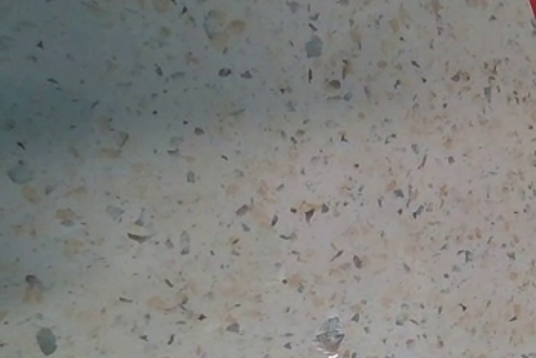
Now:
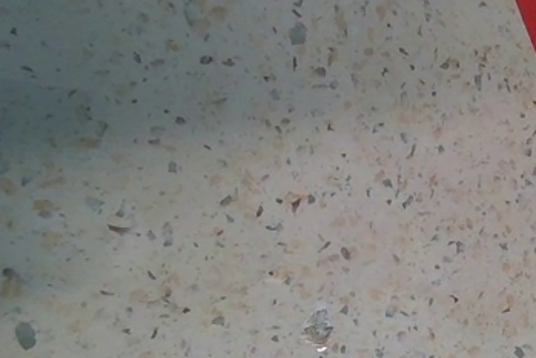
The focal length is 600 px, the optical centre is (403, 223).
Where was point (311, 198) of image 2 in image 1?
[324, 208]
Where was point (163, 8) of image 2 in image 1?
[184, 22]
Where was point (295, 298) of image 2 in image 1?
[308, 306]
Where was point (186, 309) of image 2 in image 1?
[202, 316]
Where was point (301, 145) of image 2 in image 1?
[315, 155]
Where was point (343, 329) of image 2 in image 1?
[354, 337]
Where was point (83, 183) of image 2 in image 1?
[104, 192]
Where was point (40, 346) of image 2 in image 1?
[60, 352]
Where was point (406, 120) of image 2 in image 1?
[417, 131]
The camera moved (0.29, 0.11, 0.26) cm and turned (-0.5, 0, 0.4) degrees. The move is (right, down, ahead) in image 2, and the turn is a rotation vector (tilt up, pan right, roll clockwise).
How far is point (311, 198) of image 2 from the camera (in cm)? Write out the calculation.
Match in image 1: (324, 208)
Lens distortion: small
With the camera's turn undone = (324, 208) rotated by (0.5, 0, -0.4) degrees = (324, 203)
Disparity in x = 324 - 311 = 13 px
Pixels from centre = 324 - 403 = -79 px
Depth = (focal length · move right - pixels from centre · move ahead) / disparity = (600 · 0.29 - (-79) · 0.26) / 13 = (174 - (-20.54)) / 13 = 194.54 / 13 = 15.0 cm
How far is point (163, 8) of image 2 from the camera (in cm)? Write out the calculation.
Match in image 1: (184, 22)
Lens distortion: small
With the camera's turn undone = (184, 22) rotated by (0.5, 0, -0.4) degrees = (182, 18)
Disparity in x = 182 - 163 = 19 px
Pixels from centre = 182 - 403 = -221 px
Depth = (focal length · move right - pixels from centre · move ahead) / disparity = (600 · 0.29 - (-221) · 0.26) / 19 = (174 - (-57.46)) / 19 = 231.46 / 19 = 12.2 cm
